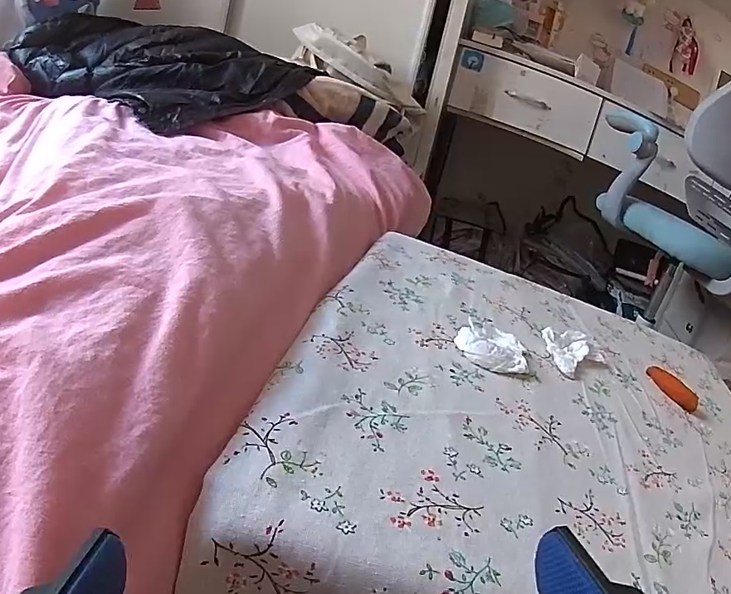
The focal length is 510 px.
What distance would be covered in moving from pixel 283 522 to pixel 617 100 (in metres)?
1.441

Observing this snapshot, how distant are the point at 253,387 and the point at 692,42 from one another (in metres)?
2.081

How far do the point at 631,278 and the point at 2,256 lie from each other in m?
1.889

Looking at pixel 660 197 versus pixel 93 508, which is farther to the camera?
pixel 660 197

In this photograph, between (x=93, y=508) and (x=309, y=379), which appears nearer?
(x=93, y=508)

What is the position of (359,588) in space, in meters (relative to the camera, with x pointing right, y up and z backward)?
(-0.001, -0.134, -0.209)

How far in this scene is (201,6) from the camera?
1.314 meters

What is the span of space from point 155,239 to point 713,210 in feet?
3.408

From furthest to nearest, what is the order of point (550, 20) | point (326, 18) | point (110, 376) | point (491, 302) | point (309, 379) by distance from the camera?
1. point (550, 20)
2. point (326, 18)
3. point (491, 302)
4. point (309, 379)
5. point (110, 376)

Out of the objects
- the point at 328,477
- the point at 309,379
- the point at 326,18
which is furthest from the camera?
the point at 326,18

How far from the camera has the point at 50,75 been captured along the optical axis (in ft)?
3.046

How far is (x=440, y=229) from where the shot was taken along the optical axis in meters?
1.711

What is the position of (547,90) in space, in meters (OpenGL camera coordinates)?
(0.504, 0.592, -1.286)

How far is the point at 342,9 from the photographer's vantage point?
50.23 inches

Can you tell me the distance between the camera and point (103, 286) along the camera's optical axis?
0.937 ft

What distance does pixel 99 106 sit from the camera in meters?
0.675

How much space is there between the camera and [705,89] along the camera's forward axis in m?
1.565

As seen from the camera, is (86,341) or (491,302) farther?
(491,302)

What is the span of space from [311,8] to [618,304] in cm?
134.8

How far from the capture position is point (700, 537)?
11.19 inches

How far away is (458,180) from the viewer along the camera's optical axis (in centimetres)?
192.4

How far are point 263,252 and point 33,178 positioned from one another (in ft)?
0.959

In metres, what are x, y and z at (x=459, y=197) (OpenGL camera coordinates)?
(0.364, 0.396, -1.952)
